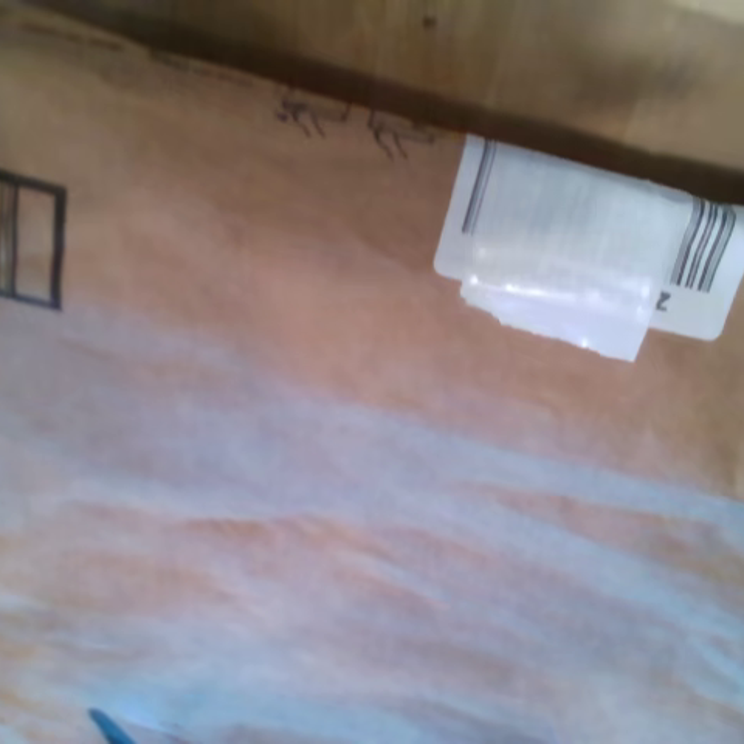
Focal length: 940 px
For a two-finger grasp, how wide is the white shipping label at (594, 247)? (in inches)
1.7 in
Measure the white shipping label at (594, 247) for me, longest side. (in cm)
7.7 cm
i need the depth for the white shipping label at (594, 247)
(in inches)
9.5 in
